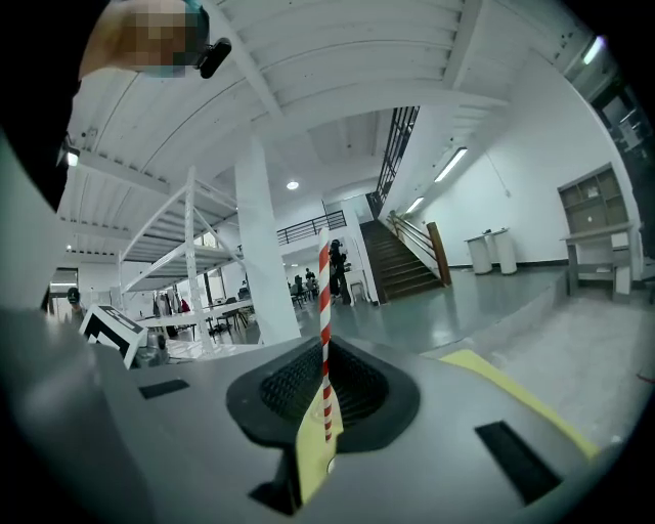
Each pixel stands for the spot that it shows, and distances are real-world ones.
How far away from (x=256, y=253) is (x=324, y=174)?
6.539 metres

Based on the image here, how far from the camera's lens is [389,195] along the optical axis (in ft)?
14.482

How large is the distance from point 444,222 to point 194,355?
5.486 metres

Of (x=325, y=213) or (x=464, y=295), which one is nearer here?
(x=464, y=295)

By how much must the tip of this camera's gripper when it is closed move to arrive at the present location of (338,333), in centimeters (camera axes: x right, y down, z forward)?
(17.4, 97.0, 197.7)

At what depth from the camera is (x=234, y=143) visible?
134.3 centimetres

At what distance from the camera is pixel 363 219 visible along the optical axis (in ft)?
23.258

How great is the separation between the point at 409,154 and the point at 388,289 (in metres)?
2.846

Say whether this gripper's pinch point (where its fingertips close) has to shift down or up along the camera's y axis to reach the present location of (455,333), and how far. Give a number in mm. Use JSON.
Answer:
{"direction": "down", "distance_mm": 617}

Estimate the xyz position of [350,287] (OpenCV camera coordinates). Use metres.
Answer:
(0.549, 0.587, 3.487)

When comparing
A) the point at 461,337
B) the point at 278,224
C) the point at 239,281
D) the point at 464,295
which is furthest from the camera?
the point at 278,224

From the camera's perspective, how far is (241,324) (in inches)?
145.31

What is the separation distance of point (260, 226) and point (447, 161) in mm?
3880

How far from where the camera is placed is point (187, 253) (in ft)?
2.356

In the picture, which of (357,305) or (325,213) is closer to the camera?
(357,305)

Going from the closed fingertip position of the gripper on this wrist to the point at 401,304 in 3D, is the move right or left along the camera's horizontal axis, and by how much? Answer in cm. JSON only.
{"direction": "right", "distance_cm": 131.4}

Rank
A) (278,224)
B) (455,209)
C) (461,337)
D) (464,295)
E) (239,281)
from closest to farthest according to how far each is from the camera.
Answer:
(461,337) < (464,295) < (455,209) < (239,281) < (278,224)

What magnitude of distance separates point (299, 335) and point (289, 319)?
0.187 metres

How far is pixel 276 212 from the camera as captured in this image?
7.363m

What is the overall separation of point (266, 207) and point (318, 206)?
6243mm

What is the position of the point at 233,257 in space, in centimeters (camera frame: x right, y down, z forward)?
(-73.8, -3.3, 112.3)

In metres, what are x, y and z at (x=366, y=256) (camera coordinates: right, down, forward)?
(0.795, -0.101, 2.985)

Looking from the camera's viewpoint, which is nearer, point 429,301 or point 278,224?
point 429,301

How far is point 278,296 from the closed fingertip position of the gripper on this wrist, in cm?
117.7

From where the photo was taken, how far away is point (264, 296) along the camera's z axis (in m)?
1.125

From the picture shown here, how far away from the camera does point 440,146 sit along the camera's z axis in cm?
209.0

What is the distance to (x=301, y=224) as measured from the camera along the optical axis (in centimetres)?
723.2
